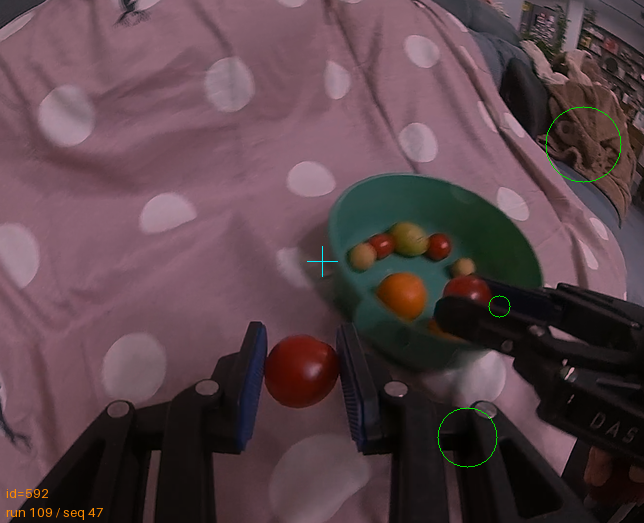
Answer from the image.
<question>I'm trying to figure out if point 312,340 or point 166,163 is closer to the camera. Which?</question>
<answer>point 312,340</answer>
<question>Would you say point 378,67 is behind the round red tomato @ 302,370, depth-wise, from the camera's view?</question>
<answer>yes</answer>
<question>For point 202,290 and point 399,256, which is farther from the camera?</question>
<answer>point 399,256</answer>
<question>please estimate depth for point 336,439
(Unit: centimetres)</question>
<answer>17.8 cm</answer>
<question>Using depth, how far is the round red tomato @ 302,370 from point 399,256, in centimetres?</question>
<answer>25.0 cm</answer>
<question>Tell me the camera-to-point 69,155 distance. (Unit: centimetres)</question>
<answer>21.9 cm</answer>
